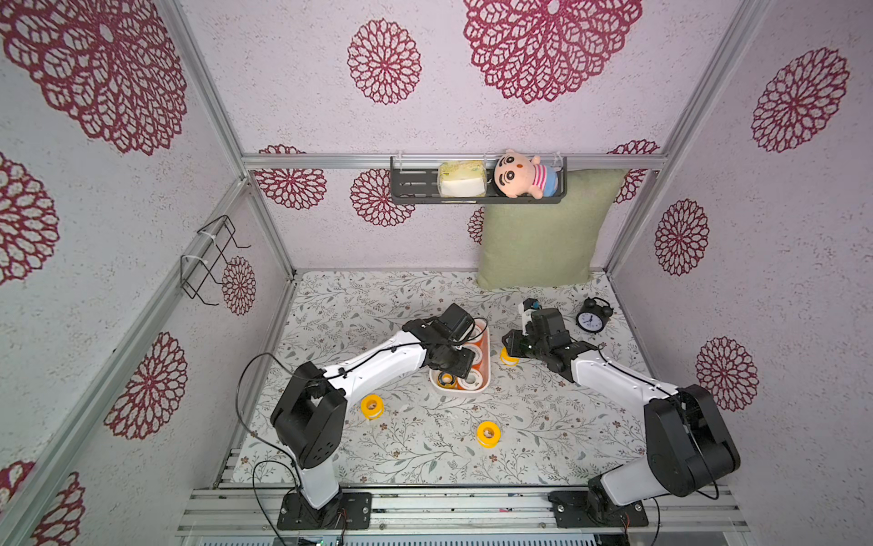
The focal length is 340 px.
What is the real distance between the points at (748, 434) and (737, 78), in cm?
79.3
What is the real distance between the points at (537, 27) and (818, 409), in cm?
92.5
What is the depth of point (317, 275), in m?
1.233
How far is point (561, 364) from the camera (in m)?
0.665
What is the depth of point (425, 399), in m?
0.930
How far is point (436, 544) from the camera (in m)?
0.722
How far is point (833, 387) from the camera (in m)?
0.581
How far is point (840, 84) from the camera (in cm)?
56.7
